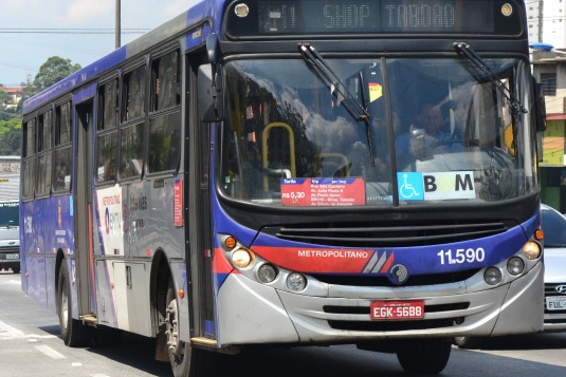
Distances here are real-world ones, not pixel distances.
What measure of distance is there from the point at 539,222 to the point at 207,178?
96.8 inches

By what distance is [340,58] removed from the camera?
1004 cm

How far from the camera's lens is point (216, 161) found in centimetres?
1003

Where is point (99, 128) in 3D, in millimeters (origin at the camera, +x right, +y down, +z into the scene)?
(-1876, -618, 14364)

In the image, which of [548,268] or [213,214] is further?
[548,268]

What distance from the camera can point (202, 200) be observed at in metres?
10.5

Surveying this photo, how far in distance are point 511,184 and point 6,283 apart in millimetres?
28798

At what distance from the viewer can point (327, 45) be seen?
1006 centimetres

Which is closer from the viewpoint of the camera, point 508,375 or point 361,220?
point 361,220

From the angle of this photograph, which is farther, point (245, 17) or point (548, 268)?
point (548, 268)

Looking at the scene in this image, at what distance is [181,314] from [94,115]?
4196 millimetres

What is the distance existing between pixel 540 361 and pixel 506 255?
11.3 ft

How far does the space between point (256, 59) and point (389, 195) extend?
1.37 m

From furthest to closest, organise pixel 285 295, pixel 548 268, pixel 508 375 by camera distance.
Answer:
pixel 548 268 > pixel 508 375 > pixel 285 295

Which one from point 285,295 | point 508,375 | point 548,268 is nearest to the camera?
point 285,295

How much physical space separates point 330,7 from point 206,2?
3.12ft

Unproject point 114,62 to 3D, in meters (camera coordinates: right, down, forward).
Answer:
(-1.66, -1.24, 13.81)

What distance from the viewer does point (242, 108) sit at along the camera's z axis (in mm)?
9980

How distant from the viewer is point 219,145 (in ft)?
32.8

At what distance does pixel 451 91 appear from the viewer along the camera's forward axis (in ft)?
33.3

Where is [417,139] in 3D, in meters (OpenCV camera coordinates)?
(0.96, -0.35, 9.98)

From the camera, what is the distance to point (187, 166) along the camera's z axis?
10828 mm

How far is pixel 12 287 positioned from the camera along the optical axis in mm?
34382
